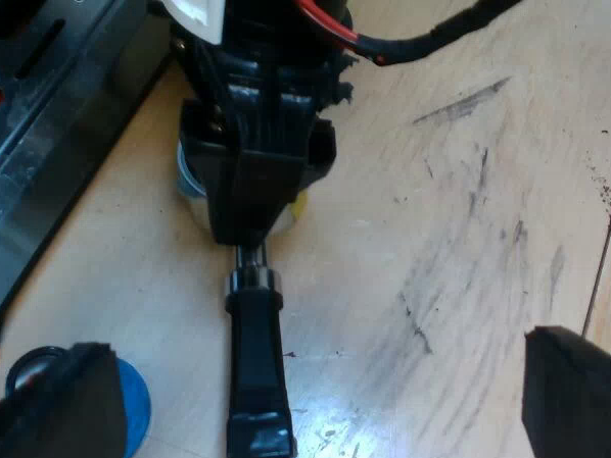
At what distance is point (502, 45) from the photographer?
0.375m

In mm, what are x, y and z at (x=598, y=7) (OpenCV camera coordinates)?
(184, -140, 396)

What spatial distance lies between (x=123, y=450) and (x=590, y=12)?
0.391 meters

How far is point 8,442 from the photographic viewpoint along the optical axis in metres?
0.081

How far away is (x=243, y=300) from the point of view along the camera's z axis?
0.266m

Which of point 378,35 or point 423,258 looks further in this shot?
point 378,35

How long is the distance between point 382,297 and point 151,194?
126 millimetres

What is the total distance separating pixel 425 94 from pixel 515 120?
52 millimetres

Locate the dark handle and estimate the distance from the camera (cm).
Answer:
[256, 351], 25.6 cm

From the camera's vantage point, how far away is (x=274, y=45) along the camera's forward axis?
7.89 inches

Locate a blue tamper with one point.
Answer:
(132, 411)

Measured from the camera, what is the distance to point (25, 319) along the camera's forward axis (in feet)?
0.913

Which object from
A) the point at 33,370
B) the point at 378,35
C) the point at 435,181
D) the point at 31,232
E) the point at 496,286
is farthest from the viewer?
the point at 378,35

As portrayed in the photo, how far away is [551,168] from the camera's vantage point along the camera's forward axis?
339 millimetres

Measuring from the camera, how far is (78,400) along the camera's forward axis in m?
0.098

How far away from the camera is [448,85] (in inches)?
14.08

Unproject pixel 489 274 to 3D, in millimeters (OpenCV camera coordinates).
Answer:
(91, 23, 307)

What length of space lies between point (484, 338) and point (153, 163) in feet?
0.608

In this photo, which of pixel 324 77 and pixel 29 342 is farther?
pixel 29 342
